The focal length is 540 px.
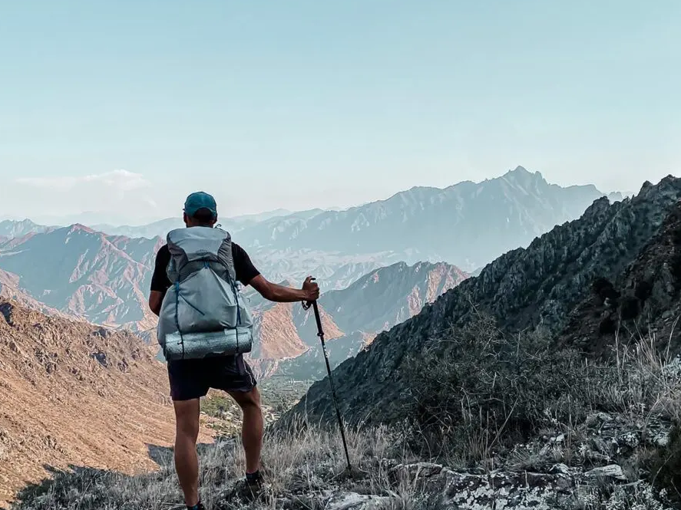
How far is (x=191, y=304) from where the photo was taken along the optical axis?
13.8 feet

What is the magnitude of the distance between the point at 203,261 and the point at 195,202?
0.71m

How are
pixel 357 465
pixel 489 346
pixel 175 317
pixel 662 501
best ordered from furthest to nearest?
pixel 489 346 > pixel 357 465 > pixel 175 317 > pixel 662 501

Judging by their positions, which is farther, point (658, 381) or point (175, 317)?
point (658, 381)

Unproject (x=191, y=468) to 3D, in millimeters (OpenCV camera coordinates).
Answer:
(-1221, 1752, 4343)

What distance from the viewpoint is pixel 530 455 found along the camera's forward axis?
4658 millimetres

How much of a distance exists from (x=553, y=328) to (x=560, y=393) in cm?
5278

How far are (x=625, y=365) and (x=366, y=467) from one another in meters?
3.96

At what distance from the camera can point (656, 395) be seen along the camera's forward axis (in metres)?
5.58

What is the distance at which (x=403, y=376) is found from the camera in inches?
239

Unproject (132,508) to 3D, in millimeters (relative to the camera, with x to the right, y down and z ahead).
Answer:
(-1928, 2352, 4882)

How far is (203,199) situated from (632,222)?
254 ft

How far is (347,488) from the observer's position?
4.64 m

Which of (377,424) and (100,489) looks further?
(377,424)

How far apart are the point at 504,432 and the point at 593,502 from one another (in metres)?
1.77

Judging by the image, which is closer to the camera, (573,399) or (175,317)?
(175,317)

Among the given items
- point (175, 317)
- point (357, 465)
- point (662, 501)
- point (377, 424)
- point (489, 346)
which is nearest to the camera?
point (662, 501)

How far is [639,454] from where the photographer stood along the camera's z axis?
409 centimetres

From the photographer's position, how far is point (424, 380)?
5.87 meters

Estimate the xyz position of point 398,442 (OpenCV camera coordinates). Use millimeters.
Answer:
(591, 1957, 5638)

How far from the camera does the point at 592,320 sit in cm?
4312

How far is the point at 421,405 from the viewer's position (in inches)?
229

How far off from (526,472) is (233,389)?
2.41 metres
